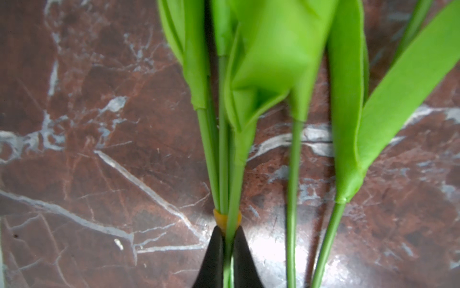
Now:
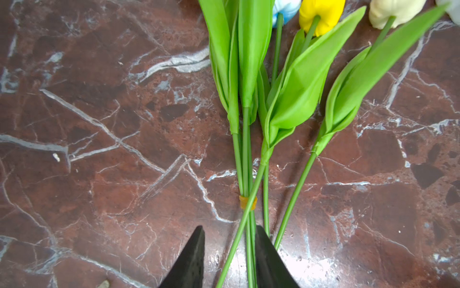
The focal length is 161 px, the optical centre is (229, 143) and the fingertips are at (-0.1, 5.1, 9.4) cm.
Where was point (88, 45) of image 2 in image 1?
[165, 89]
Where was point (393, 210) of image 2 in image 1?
out of view
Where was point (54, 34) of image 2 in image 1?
[113, 65]
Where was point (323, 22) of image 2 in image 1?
out of view
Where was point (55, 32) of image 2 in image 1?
[114, 62]
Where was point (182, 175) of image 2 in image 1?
out of view
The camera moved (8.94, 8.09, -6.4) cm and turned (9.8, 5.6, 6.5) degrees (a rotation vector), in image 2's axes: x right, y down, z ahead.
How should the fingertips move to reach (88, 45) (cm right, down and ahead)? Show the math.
Same point in image 1: (165, 89)
Lens distortion: small
Corrected for the turn = (165, 89) rotated by (-9.8, -5.6, -6.5) degrees = (145, 125)
Disparity in y = 125 - 45 = 80 px
Pixels from centre = 125 - 143 = -18 px
Depth = (focal length * move down - pixels from centre * move ahead) / disparity = (161 * 8.09 - (-18) * (-6.4)) / 80 = (1302.49 - 115.2) / 80 = 1187.29 / 80 = 14.8 cm
Right of the camera: about -13.0 cm
Down from the camera: about -8.4 cm
From the fingertips = (right, down, depth) - fingertips = (-13.0, -8.4, 14.8) - (-0.1, 5.1, 9.4) = (-12.9, -13.5, 5.4) cm
If I closed now, would that point be between the fingertips? no
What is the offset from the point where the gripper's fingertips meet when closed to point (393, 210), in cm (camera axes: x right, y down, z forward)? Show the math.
Same point in image 1: out of view, so can't triangulate
Estimated depth: about 15.8 cm
Right of the camera: about 16.1 cm
Down from the camera: about 6.1 cm
From the fingertips = (right, down, depth) - fingertips = (16.1, 6.1, 15.8) - (-0.1, 5.1, 9.4) = (16.2, 1.0, 6.4) cm
If I closed now, would that point be between the fingertips? no
